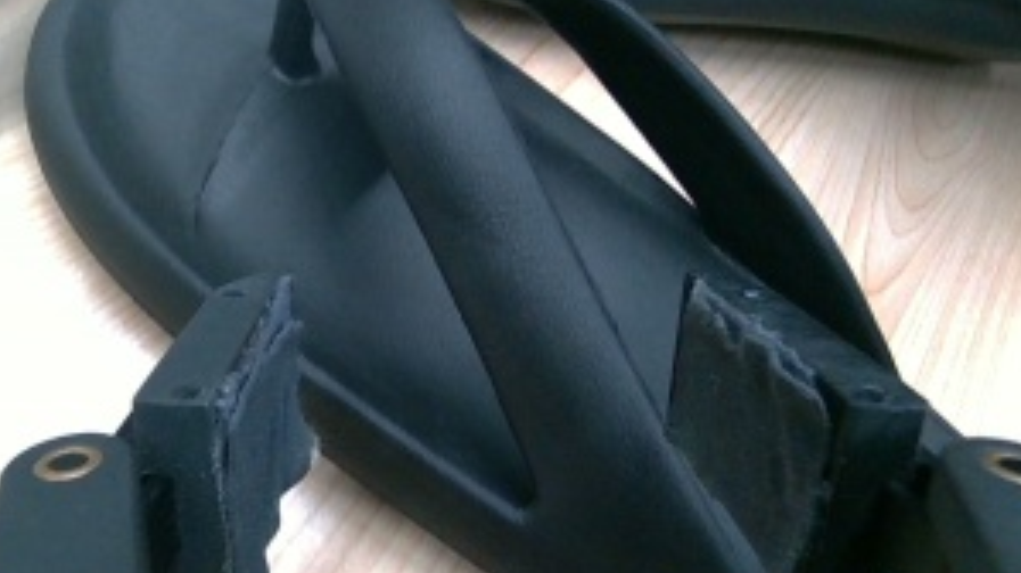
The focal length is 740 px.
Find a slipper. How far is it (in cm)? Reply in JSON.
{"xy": [285, 127], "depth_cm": 17.7}
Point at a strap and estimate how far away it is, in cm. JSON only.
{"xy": [575, 400], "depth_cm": 12.9}
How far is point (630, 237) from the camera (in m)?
0.182
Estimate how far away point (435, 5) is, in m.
0.140
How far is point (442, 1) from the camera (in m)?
0.141
